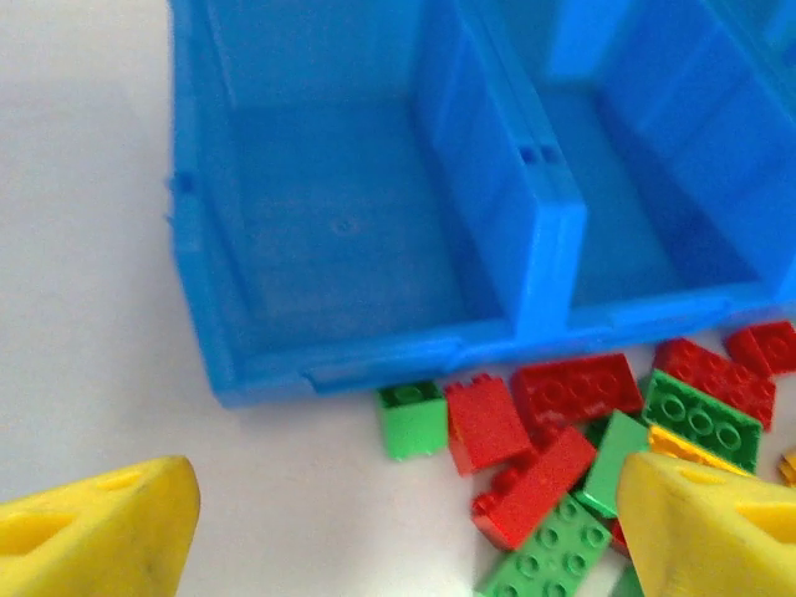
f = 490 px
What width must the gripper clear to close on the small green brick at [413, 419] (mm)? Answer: roughly 34 mm
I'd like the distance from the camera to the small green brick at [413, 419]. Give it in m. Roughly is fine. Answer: roughly 0.24 m
